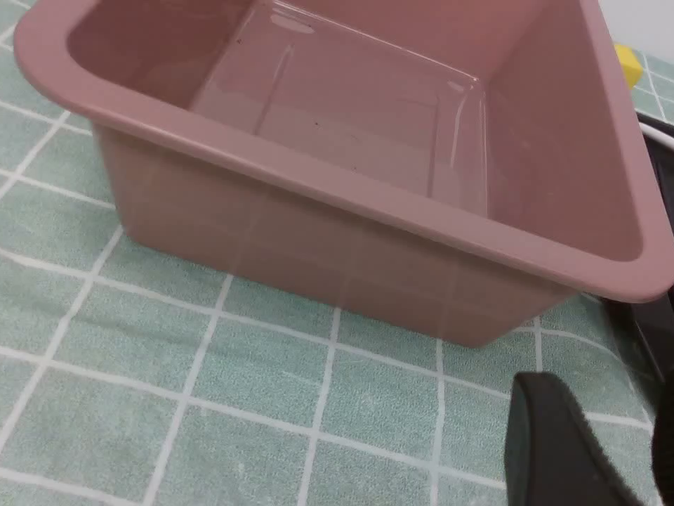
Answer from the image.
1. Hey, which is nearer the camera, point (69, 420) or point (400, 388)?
Point (69, 420).
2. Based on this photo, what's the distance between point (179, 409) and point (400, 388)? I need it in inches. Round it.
3 inches.
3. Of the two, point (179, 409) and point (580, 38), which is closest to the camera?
Point (179, 409).
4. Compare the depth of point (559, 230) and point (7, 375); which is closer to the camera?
Point (7, 375).
